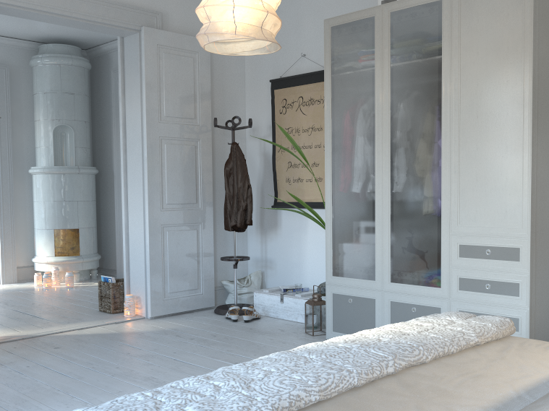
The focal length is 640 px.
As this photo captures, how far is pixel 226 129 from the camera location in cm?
586

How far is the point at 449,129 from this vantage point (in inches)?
144

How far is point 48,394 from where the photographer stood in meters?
3.29

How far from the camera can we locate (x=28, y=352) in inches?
165

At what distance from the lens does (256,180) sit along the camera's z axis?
5.94 m

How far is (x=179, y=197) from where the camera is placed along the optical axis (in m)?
5.39

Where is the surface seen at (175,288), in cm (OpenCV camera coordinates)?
(-83, 70, 537)

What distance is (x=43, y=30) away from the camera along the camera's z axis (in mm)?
7147

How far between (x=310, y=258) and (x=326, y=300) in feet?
3.69

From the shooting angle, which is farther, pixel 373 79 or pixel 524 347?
pixel 373 79

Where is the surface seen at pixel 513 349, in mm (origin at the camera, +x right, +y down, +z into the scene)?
(718, 435, 1894)

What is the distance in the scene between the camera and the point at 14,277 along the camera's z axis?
24.7ft

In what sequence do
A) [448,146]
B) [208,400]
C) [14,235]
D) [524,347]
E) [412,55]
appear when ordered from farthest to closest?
[14,235] → [412,55] → [448,146] → [524,347] → [208,400]

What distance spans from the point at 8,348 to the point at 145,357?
40.1 inches

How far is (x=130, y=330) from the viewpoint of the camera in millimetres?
4822

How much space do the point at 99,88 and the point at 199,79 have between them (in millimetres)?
2995

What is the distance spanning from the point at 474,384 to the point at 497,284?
82.4 inches

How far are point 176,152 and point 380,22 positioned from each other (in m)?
2.13

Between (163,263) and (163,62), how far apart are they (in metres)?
1.64

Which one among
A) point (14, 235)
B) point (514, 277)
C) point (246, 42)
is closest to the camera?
point (246, 42)

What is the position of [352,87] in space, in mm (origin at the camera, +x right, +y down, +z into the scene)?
(858, -1298, 7069)

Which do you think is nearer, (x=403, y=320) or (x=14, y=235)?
(x=403, y=320)

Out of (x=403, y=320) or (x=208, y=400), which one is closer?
(x=208, y=400)
